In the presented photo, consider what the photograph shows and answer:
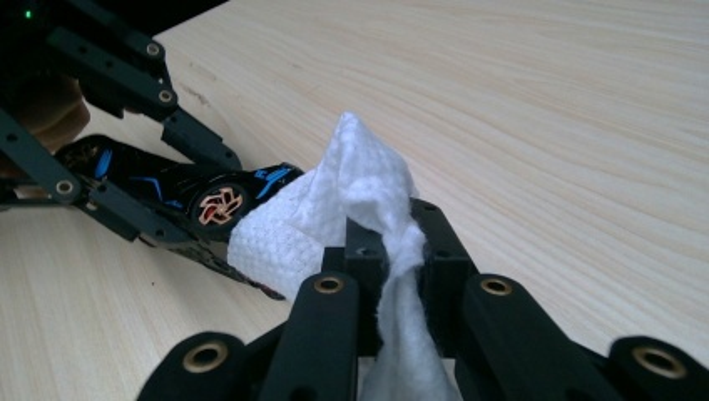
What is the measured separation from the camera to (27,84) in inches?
6.19

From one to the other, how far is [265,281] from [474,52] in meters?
0.257

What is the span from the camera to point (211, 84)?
0.328 m

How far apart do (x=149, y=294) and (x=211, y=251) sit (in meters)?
0.070

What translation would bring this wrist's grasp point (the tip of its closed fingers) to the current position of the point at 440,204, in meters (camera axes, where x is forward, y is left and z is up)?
(0.082, -0.038, 0.004)

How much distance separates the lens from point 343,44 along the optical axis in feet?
1.093

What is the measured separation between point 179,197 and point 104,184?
2.9cm

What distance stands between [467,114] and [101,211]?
0.684 feet

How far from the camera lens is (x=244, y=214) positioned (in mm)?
123

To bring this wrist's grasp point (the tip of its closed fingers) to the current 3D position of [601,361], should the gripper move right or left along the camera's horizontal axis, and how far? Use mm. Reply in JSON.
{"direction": "right", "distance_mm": 30}

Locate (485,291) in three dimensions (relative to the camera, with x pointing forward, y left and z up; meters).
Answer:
(0.067, -0.024, -0.017)

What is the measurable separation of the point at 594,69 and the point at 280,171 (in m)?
0.235

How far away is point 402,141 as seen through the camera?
0.233 meters

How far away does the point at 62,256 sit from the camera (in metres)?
0.218

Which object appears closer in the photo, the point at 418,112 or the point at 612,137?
the point at 612,137

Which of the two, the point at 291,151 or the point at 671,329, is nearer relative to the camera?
the point at 671,329

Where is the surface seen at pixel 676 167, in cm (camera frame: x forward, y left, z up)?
(18.4, -16.4, 1.6)

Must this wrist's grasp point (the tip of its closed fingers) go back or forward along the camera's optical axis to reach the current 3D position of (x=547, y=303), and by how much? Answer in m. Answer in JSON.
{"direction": "forward", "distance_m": 0.039}

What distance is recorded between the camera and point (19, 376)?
17.1 centimetres

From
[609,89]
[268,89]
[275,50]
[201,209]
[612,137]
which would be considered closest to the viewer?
[201,209]

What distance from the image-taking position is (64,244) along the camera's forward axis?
0.737ft

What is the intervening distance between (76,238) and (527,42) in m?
0.348

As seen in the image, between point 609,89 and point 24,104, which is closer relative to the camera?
point 24,104

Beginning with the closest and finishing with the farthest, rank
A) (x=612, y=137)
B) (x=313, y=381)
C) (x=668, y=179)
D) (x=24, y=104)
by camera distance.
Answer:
1. (x=313, y=381)
2. (x=24, y=104)
3. (x=668, y=179)
4. (x=612, y=137)

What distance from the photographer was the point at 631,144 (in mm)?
199

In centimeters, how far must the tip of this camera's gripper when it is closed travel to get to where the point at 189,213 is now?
7.5

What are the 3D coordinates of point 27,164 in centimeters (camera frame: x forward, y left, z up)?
(12.9, 11.7, 1.3)
